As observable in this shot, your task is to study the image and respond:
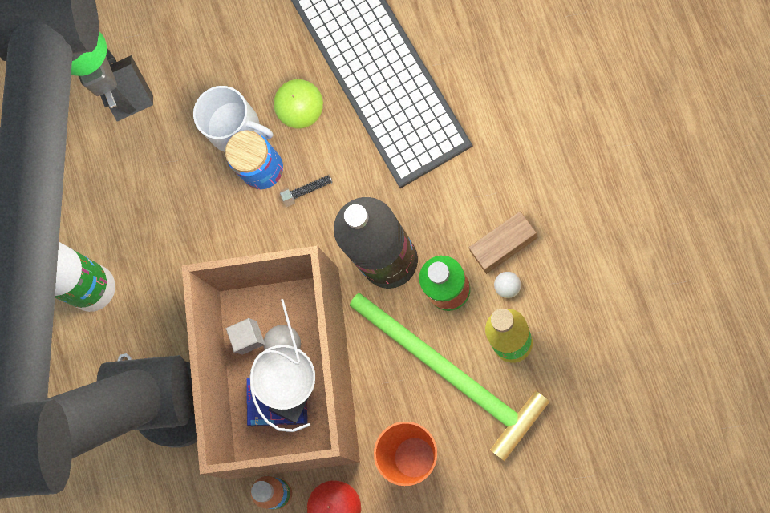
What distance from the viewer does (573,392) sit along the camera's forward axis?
6.999ft

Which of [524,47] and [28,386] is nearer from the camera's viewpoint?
[28,386]

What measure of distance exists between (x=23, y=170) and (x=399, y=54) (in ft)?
2.529

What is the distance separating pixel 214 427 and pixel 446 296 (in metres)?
0.386

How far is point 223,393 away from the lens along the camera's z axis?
217.3cm

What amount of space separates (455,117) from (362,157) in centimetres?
15.8

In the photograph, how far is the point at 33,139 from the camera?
1682mm

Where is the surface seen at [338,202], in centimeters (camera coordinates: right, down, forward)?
(-7.2, -8.4, 224.4)

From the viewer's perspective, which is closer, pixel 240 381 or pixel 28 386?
pixel 28 386

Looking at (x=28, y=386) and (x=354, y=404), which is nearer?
(x=28, y=386)

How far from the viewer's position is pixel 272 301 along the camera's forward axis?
2.225 meters

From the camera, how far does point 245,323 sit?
214.0cm

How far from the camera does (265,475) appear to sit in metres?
2.177

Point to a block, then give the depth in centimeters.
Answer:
(503, 242), 215.4 centimeters

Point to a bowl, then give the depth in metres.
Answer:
(283, 378), 2.123 metres

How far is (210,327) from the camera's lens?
2.154 metres

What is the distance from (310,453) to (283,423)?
0.544ft

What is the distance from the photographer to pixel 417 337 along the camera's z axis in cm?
216.5

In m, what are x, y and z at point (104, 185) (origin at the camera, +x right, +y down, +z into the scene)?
(-0.448, -0.113, 2.307)
